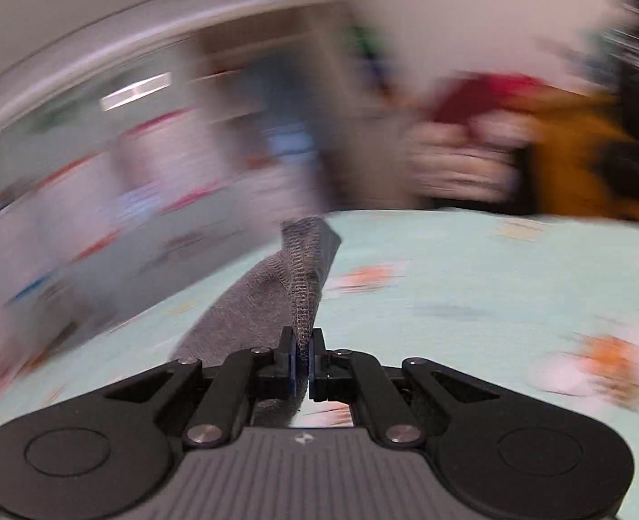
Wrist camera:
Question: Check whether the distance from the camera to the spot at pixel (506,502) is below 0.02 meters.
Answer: No

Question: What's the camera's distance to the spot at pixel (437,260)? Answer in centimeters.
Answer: It's 69.8 centimeters away.

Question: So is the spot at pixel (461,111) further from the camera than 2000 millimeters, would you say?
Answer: No

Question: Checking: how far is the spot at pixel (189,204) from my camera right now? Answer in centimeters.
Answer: It's about 205.8 centimeters away.

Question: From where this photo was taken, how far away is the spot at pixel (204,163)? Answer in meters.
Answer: 2.052 meters, roughly.

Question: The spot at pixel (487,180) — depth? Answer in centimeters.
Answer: The spot at pixel (487,180) sits about 116.3 centimeters away.

